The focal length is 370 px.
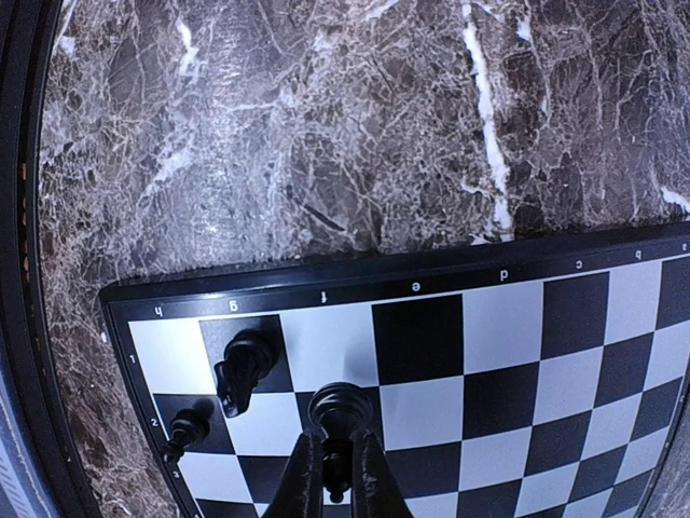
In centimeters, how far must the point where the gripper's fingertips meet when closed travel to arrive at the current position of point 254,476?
7.4

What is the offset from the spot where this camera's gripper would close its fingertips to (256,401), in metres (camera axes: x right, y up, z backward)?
(-0.031, -0.003, -0.040)

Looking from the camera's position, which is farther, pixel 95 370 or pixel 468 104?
pixel 95 370

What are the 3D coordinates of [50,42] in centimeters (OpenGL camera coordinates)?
(-14.4, 10.9, -12.5)

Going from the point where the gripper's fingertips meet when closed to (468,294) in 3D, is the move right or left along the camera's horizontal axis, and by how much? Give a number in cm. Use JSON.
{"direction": "right", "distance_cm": 4.5}

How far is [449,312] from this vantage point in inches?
4.80

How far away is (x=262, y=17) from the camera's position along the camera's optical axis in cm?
12.2

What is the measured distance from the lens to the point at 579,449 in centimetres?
13.1

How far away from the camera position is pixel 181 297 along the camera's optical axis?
0.416 ft

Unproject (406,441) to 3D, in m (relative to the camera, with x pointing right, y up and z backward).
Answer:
(0.028, -0.072, -0.133)

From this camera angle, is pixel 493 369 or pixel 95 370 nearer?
pixel 493 369

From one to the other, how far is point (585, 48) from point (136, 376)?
0.779ft

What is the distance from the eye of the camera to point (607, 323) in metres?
0.120

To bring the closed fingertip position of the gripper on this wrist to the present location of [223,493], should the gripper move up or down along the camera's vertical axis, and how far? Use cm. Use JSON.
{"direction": "down", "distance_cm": 5.9}

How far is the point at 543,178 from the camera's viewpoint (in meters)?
0.127

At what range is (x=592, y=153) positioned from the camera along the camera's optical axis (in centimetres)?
12.4

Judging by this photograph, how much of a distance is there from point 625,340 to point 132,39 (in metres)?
0.248

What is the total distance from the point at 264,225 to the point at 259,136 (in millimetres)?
33

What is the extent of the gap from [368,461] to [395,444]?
0.066m

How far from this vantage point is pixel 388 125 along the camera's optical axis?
12.8cm

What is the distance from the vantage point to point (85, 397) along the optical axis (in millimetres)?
160

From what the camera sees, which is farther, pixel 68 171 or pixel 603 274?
pixel 68 171

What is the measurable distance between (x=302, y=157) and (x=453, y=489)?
0.505 feet

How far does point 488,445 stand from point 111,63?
0.231 meters

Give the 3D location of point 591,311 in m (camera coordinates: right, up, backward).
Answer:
(0.099, -0.020, -0.119)
